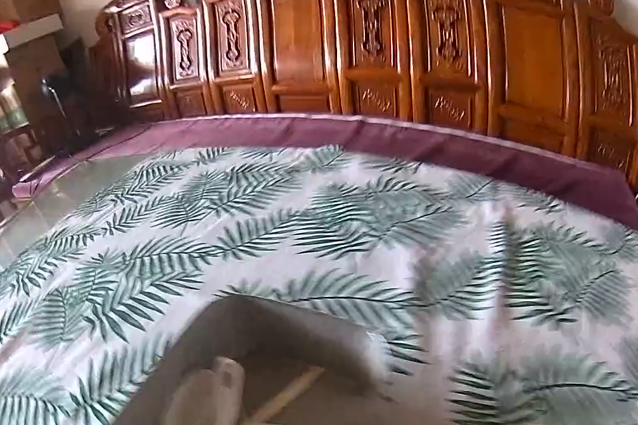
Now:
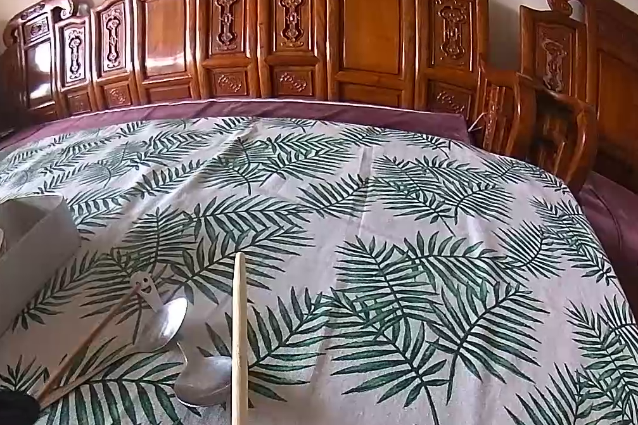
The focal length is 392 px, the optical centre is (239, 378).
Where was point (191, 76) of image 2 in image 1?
[331, 86]
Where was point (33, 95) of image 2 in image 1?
[134, 91]
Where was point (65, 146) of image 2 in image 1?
[225, 169]
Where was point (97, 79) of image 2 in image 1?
[214, 79]
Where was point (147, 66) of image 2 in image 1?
[277, 69]
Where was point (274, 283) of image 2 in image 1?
out of view
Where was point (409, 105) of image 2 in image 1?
[571, 153]
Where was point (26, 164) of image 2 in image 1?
[173, 188]
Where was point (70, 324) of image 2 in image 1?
out of view
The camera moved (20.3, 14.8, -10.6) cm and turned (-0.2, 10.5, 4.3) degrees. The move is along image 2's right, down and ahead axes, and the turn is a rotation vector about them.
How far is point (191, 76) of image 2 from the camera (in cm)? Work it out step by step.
In image 1: (331, 86)
Lens distortion: too large to triangulate
Depth by eye ≈ 103.9 cm
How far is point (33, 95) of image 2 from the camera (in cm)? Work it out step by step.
In image 1: (134, 91)
Lens distortion: too large to triangulate
Depth by eye ≈ 128.6 cm
